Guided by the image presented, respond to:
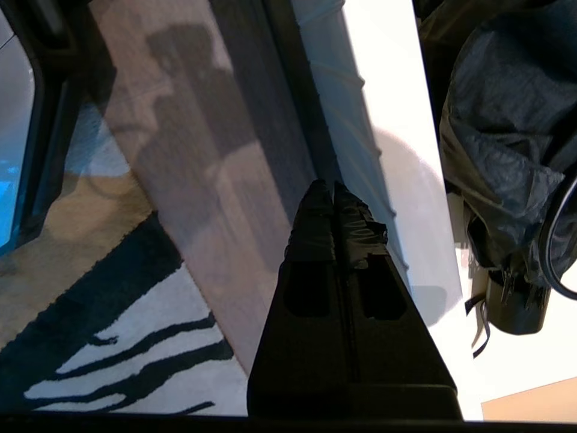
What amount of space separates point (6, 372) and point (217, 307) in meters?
0.354

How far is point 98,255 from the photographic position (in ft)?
1.855

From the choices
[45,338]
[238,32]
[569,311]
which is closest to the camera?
[569,311]

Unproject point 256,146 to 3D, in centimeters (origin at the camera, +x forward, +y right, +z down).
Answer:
(52.2, -4.2, -9.4)

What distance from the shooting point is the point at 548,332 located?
0.306m

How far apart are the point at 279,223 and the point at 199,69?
0.232 meters

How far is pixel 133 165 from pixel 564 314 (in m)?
0.500

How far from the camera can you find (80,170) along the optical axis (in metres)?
0.517

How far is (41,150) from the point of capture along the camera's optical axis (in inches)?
11.03

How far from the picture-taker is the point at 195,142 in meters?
0.515

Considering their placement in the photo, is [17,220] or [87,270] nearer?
[17,220]

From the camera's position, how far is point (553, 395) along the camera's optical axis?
316 mm

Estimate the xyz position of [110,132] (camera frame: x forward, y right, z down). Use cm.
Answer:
(50.3, -22.8, -10.8)

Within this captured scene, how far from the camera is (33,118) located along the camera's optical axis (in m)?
0.260

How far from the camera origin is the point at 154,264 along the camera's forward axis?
22.76 inches

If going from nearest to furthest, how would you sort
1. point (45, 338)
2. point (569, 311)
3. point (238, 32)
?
point (569, 311) < point (238, 32) < point (45, 338)

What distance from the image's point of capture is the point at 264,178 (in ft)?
1.775

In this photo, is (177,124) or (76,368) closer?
(177,124)

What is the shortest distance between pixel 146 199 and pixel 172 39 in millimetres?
209

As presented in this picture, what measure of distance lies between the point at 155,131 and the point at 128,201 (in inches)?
4.19

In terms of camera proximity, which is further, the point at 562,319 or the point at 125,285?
the point at 125,285

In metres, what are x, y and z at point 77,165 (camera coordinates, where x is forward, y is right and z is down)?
(0.514, -0.277, -0.067)

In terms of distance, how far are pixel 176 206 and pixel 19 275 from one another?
256 mm
